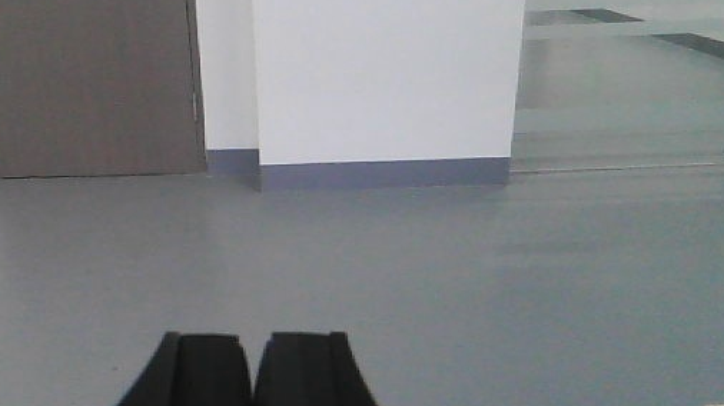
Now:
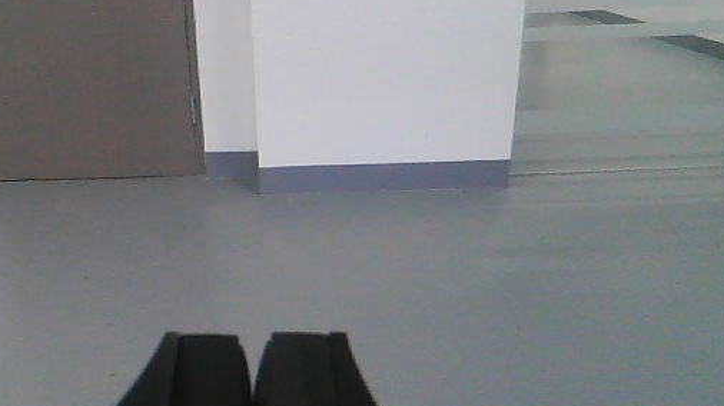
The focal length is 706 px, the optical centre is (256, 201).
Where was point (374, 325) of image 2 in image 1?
[374, 320]
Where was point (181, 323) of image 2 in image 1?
[181, 322]
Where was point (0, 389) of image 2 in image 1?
[4, 383]
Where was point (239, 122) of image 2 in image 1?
[241, 119]
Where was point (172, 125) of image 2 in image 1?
[174, 122]
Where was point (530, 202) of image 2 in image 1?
[529, 199]
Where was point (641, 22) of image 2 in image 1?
[641, 20]
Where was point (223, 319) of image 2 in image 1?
[224, 317]
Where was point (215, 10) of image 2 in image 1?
[216, 9]
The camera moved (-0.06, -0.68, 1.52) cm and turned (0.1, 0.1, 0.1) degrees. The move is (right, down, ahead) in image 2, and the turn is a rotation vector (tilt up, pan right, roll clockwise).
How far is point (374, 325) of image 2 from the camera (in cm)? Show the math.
In image 1: (374, 320)
Lens distortion: small
With the camera's turn undone = (374, 320) rotated by (-0.1, -0.1, -0.1) degrees = (373, 321)
Shift in y = 321 - 325 = -4 px, too small to triangulate
Depth ~ 181.4 cm
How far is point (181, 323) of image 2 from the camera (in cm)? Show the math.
In image 1: (181, 322)
Lens distortion: small
With the camera's turn undone = (181, 322) rotated by (-0.1, -0.1, -0.1) degrees = (180, 323)
Shift in x = 180 - 181 = -1 px, too small to triangulate
Depth ~ 185.9 cm
